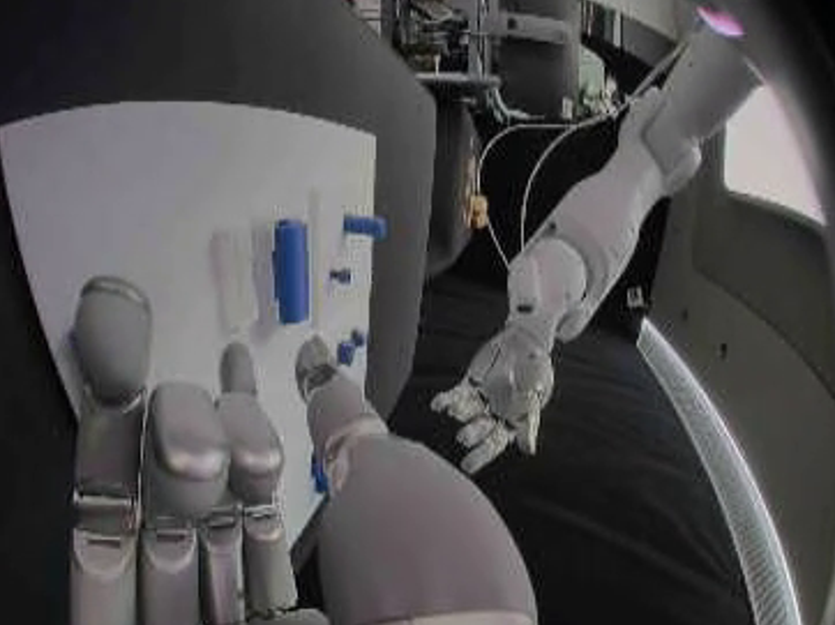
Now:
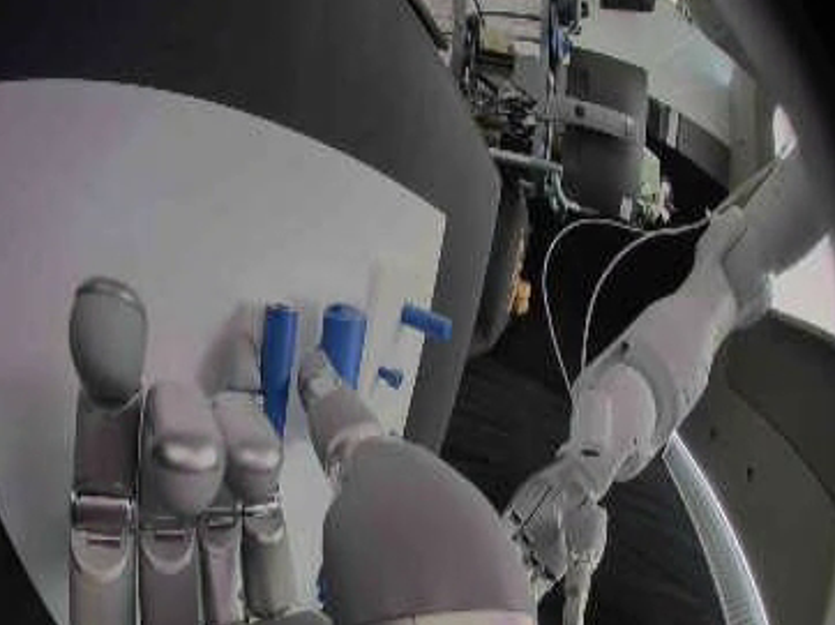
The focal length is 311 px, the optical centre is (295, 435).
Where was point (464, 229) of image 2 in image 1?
[398, 147]
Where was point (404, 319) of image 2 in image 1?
[347, 227]
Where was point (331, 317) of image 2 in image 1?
[279, 230]
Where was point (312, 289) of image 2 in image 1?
[262, 215]
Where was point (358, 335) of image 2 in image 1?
[302, 238]
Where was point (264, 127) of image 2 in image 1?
[221, 102]
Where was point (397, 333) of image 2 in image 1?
[343, 240]
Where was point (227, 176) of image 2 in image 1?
[201, 140]
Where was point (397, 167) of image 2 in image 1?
[326, 108]
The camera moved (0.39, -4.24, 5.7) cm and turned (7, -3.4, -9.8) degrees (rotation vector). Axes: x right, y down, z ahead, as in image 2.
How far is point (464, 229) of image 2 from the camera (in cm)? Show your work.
In image 1: (398, 147)
Lens distortion: too large to triangulate
Depth by eye ≈ 36.3 cm
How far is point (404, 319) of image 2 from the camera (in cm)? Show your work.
In image 1: (347, 227)
Lens distortion: too large to triangulate
Depth by eye ≈ 24.7 cm
